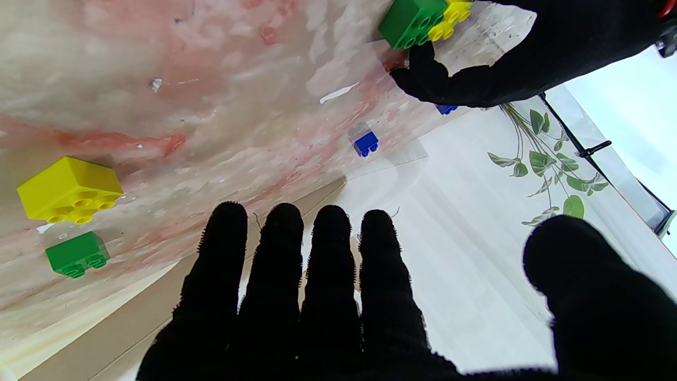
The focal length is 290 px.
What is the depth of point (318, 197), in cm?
59.4
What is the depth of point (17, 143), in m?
0.127
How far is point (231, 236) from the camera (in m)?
0.116
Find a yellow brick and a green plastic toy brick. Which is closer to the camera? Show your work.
Yellow brick: pixel (74, 189), depth ≈ 14.7 cm
Green plastic toy brick: pixel (78, 254), depth ≈ 22.7 cm
Depths: 14.7 < 22.7
Closer to the camera: yellow brick
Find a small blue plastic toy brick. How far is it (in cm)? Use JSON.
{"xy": [365, 144], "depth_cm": 44.4}
